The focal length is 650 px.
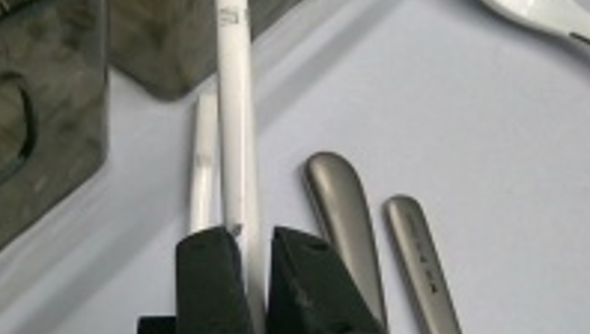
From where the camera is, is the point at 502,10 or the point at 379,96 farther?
the point at 502,10

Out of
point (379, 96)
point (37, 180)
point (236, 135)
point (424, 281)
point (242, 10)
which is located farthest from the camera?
point (379, 96)

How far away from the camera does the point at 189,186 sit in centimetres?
21.5

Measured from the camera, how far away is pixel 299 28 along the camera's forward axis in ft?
0.90

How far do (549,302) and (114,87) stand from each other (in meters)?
0.17

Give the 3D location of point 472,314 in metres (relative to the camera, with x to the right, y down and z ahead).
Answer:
(0.055, 0.046, 0.209)

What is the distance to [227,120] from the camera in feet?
0.40

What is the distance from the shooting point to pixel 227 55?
13.2 centimetres

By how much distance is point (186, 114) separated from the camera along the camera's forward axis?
23.5cm

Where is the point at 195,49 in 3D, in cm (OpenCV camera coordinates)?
(-3.5, -4.0, 22.5)

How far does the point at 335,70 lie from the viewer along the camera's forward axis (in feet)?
0.87

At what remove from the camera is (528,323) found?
0.21 metres

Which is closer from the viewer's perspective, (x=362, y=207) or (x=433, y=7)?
(x=362, y=207)

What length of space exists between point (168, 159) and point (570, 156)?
0.15 meters

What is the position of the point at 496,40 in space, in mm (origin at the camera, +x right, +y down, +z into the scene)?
(82, -52, 295)

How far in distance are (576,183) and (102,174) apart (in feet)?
0.56

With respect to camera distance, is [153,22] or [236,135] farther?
[153,22]

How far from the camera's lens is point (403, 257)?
0.21 meters

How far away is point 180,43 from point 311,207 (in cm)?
7.0

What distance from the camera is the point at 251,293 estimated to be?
0.10 m

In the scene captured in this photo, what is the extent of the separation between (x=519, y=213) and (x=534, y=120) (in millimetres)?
47

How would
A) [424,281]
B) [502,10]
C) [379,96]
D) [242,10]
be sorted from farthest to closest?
1. [502,10]
2. [379,96]
3. [424,281]
4. [242,10]
